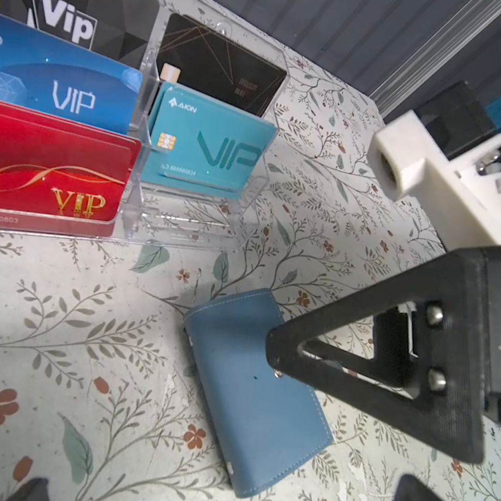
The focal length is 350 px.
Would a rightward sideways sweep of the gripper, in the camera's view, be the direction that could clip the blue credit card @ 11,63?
no

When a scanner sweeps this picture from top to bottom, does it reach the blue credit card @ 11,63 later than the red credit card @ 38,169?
no

